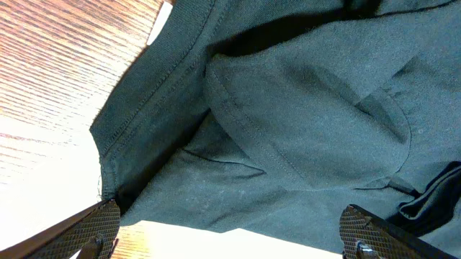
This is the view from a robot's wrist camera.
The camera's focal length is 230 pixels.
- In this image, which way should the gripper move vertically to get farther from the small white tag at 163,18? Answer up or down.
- down
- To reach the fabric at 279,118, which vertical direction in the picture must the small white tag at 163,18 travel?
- down
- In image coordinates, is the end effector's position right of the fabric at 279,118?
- no
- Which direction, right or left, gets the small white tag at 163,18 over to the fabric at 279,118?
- right
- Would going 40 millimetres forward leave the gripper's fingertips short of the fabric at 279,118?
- yes
